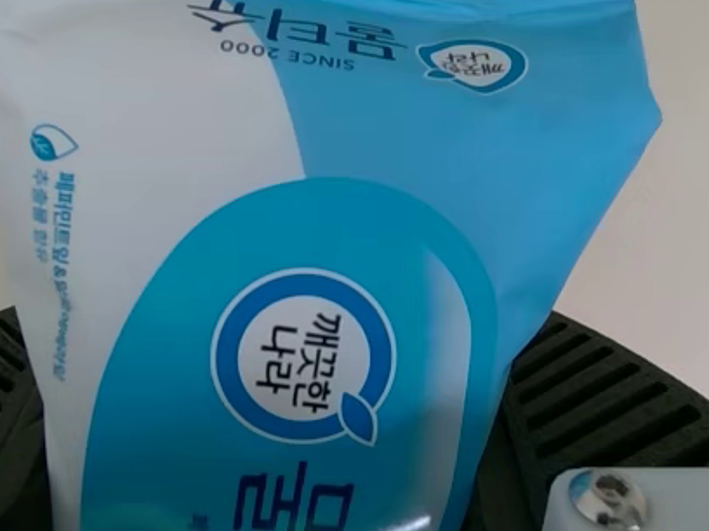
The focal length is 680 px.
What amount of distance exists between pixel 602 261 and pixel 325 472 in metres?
0.146

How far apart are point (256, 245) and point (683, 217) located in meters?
0.168

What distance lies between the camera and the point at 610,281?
205 mm

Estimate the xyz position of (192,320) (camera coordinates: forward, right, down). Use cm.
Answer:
(7.7, -1.9, 0.6)

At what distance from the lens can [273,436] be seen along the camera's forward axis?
3.16 inches

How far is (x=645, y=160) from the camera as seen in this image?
20.1 centimetres

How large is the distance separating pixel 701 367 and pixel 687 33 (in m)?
0.100

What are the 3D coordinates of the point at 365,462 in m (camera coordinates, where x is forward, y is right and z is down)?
(0.083, 0.001, 0.024)

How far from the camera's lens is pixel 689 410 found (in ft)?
0.282

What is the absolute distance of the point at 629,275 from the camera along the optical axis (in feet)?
0.674

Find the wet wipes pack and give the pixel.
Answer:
(287, 238)

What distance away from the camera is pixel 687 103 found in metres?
0.199

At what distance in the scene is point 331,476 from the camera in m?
0.082

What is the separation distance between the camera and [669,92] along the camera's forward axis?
19.8 cm
